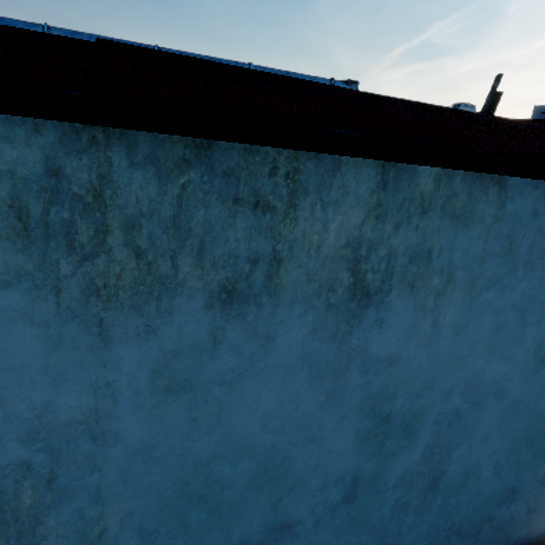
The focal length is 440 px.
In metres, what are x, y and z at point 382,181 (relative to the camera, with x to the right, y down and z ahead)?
(0.51, -0.43, 2.16)

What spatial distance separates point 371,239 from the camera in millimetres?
2239

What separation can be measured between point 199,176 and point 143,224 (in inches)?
12.0

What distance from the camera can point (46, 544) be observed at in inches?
79.7

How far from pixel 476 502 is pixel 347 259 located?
2363 millimetres

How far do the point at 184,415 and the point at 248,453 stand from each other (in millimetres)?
462

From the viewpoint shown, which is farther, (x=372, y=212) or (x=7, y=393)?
(x=372, y=212)

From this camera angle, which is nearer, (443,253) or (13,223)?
(13,223)

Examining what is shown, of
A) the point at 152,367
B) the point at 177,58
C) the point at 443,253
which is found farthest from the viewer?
the point at 443,253

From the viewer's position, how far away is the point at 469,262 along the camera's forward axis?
2.55 metres

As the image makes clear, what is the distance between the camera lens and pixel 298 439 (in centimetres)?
246

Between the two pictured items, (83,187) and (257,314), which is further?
(257,314)

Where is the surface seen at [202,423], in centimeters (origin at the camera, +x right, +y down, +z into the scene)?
(-36, 76, 217)

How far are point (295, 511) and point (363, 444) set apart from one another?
57cm

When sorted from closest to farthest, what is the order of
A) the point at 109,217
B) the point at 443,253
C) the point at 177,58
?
the point at 177,58, the point at 109,217, the point at 443,253

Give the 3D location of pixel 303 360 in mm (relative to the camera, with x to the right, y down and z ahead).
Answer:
(153, 456, 2300)

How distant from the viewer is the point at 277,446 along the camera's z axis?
94.9 inches

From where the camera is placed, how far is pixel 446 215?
2377 millimetres

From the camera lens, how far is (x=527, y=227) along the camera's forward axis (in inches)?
104

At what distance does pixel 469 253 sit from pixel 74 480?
2.34 metres

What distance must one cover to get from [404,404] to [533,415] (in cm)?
120

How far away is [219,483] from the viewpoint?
233 centimetres

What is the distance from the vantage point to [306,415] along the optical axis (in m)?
2.43
